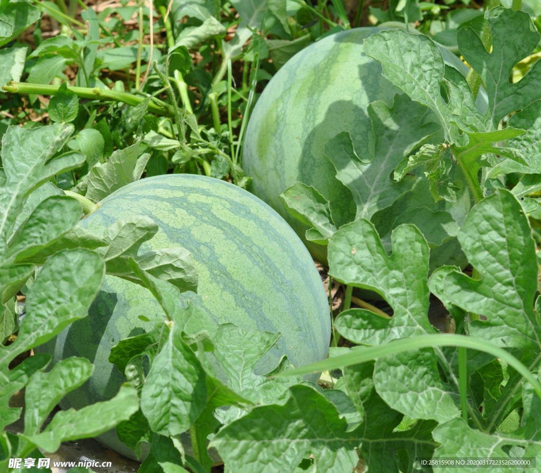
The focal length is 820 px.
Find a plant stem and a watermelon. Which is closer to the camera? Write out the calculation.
Plant stem: pixel (90, 95), depth ≈ 83.6 cm
Watermelon: pixel (227, 278), depth ≈ 65.6 cm
Depths: 65.6 < 83.6
Closer: watermelon
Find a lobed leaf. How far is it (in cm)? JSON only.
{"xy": [385, 154], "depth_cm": 74.7}
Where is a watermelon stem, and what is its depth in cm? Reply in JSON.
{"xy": [83, 202], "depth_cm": 69.2}
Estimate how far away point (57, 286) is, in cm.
54.6
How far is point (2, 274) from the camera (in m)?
0.561
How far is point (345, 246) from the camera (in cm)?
57.5
